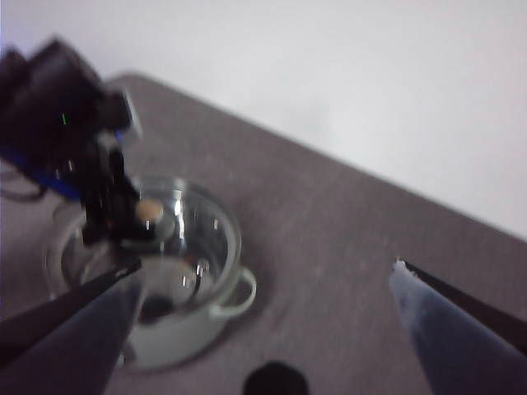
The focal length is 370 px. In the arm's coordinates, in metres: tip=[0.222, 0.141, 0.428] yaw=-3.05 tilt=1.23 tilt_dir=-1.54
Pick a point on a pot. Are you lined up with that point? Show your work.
Pot: at (193, 329)
Going straight down, the gripper lands: below the picture
Offset right in the picture ≈ -0.029 m
Offset up in the picture ≈ 0.143 m
Picture right, in the arm's axes = (cos(yaw), sin(yaw)) = (cos(-3.05), sin(-3.05)) = (-0.996, -0.091)
Picture up, in the arm's axes = (-sin(yaw), cos(yaw)) = (0.091, -0.996)
Move = offset right × picture right + offset up × picture up = -0.029 × (-0.996, -0.091) + 0.143 × (0.091, -0.996) = (0.042, -0.140) m
Goal = tip + move = (0.222, 0.141) + (0.042, -0.140) = (0.264, 0.001) m
Length of the move = √(0.042² + (-0.140)²) = 0.146 m
Lined up (within 0.02 m)? 0.146 ≥ 0.02, so no
